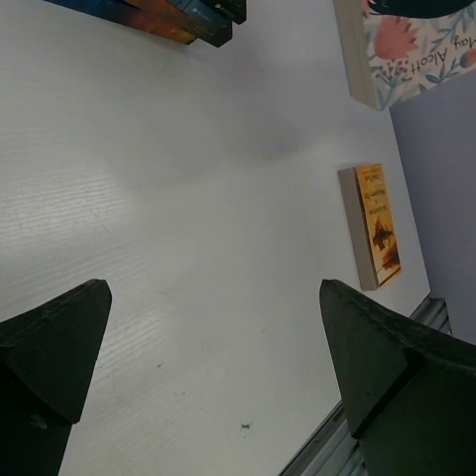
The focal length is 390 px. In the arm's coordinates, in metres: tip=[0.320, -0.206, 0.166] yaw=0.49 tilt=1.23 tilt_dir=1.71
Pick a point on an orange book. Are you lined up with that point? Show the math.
Orange book: pixel (370, 220)
Spot straight below the gripper: (62, 301)
Offset right in the image: about 0.407 m
Offset up in the image: about 0.123 m
Image right, in the arm's axes = (cos(yaw), sin(yaw)) = (cos(0.49), sin(0.49)) = (0.882, 0.471)
Image up, in the arm's axes = (-sin(yaw), cos(yaw)) = (-0.471, 0.882)
Move = offset right * image right + offset up * image up = 0.407 * (0.882, 0.471) + 0.123 * (-0.471, 0.882) = (0.301, 0.300) m
Goal = tip + move = (0.320, -0.206) + (0.301, 0.300) = (0.621, 0.094) m
Distance to move = sqrt(0.301^2 + 0.300^2) = 0.425 m
Lined up (within 0.02 m)? 0.425 >= 0.02, so no
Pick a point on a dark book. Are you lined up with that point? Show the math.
Dark book: pixel (139, 17)
Spot straight below the gripper: (62, 301)
Offset right in the image: about 0.035 m
Offset up in the image: about 0.229 m
Image right, in the arm's axes = (cos(yaw), sin(yaw)) = (cos(0.49), sin(0.49)) = (0.882, 0.471)
Image up, in the arm's axes = (-sin(yaw), cos(yaw)) = (-0.471, 0.882)
Move = offset right * image right + offset up * image up = 0.035 * (0.882, 0.471) + 0.229 * (-0.471, 0.882) = (-0.077, 0.218) m
Goal = tip + move = (0.320, -0.206) + (-0.077, 0.218) = (0.243, 0.012) m
Distance to move = sqrt((-0.077)^2 + 0.218^2) = 0.231 m
Lined up (within 0.02 m)? 0.231 >= 0.02, so no
